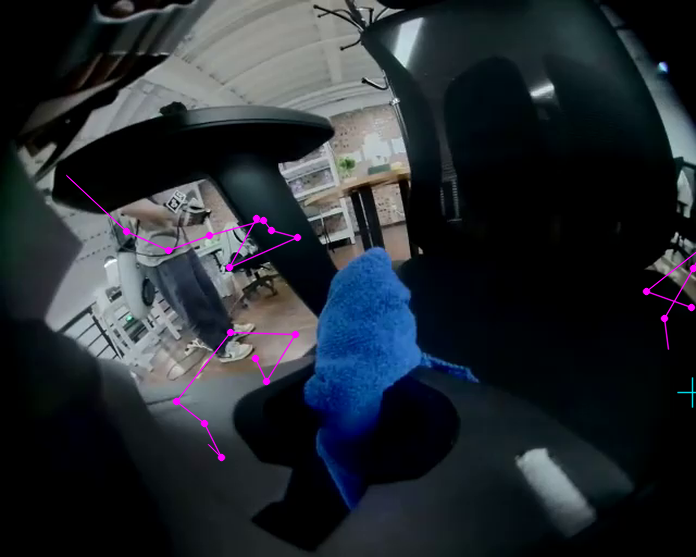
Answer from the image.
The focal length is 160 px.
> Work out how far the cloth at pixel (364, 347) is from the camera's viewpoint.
about 8 centimetres
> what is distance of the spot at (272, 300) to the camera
about 158 centimetres
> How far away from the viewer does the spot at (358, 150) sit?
about 247 centimetres
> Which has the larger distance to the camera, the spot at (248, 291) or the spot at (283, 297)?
the spot at (248, 291)
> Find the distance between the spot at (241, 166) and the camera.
about 11 centimetres
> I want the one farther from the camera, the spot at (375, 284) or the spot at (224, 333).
the spot at (224, 333)
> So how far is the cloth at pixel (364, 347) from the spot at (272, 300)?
about 172 centimetres
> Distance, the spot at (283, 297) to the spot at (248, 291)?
about 61 centimetres
